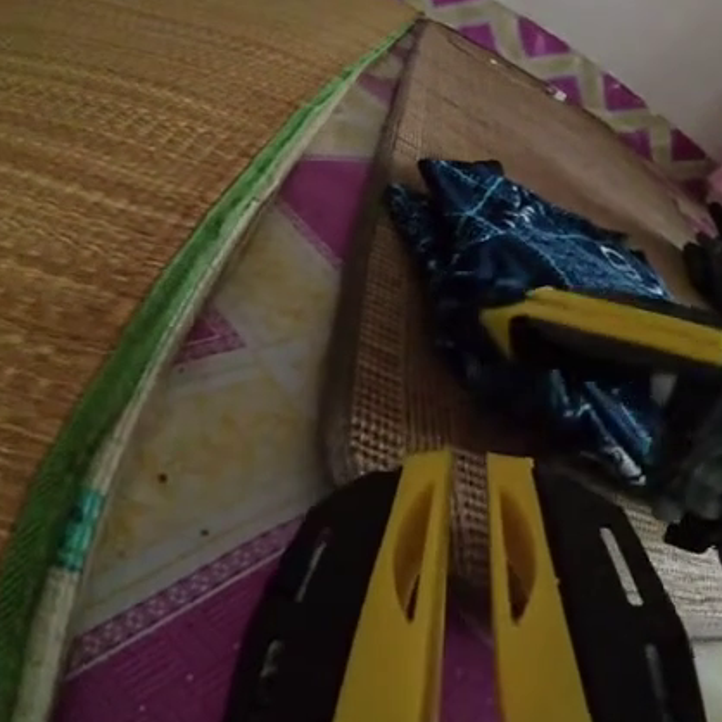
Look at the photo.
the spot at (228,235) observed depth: 35 cm
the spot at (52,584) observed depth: 17 cm
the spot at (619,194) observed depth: 107 cm
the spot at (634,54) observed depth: 189 cm
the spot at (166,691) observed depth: 17 cm
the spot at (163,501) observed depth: 23 cm
